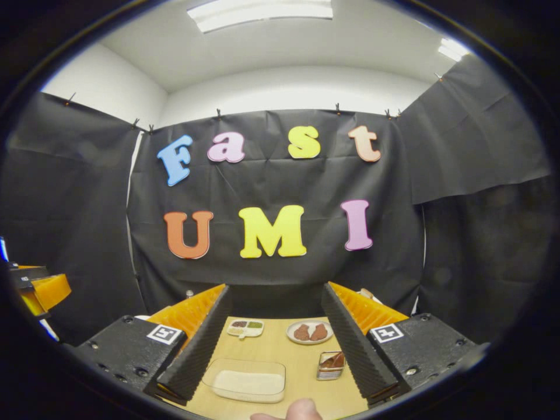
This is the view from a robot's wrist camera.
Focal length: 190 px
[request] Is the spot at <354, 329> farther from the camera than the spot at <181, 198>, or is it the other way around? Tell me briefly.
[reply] The spot at <181, 198>.
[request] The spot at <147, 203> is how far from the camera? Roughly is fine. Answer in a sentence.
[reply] The camera is 0.96 m from the spot at <147, 203>.
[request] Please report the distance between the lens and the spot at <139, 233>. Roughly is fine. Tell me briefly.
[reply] Looks like 0.91 m.
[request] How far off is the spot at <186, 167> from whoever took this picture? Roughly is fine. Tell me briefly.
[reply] About 1.04 m.
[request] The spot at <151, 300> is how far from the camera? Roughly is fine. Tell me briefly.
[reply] Maybe 0.87 m.
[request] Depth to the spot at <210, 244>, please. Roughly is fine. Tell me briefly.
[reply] About 0.98 m.
